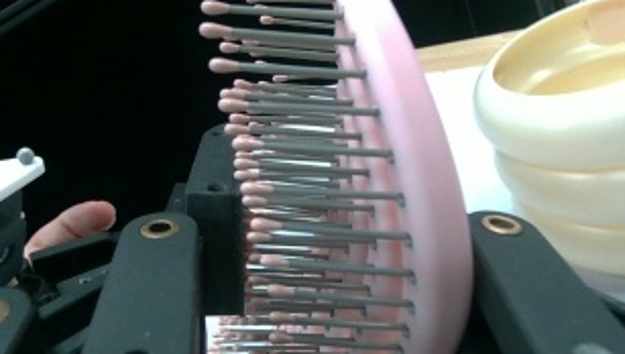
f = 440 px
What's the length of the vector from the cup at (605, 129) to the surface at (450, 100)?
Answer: 25.2 cm
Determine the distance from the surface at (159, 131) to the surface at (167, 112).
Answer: 5.5 cm
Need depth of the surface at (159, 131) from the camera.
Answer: 116.9 cm
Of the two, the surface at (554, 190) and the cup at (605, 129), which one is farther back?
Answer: The surface at (554, 190)
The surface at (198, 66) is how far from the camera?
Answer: 119.1 cm
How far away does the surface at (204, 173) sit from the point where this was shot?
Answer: 8.7 cm
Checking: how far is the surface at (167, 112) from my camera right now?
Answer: 117.1 cm
